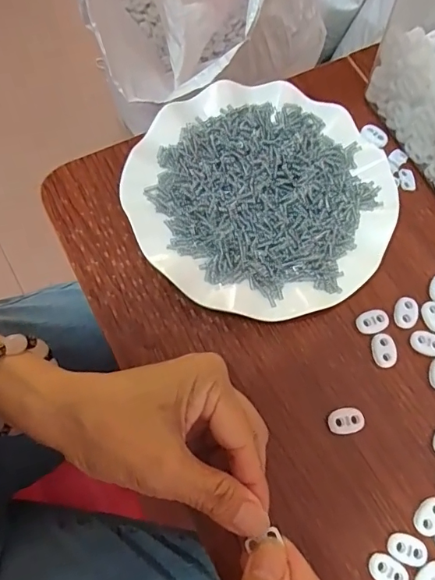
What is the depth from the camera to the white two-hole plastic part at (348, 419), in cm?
29.3
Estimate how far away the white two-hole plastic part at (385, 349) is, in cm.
30.9
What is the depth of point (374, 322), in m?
0.313
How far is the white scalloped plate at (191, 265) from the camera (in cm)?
32.6
